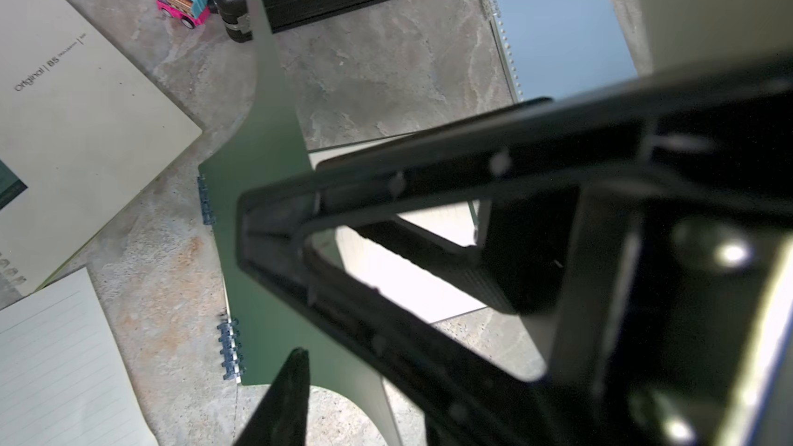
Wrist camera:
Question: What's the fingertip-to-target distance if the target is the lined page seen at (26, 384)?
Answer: Approximately 32.5 centimeters

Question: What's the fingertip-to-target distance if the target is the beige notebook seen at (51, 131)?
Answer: Approximately 35.6 centimeters

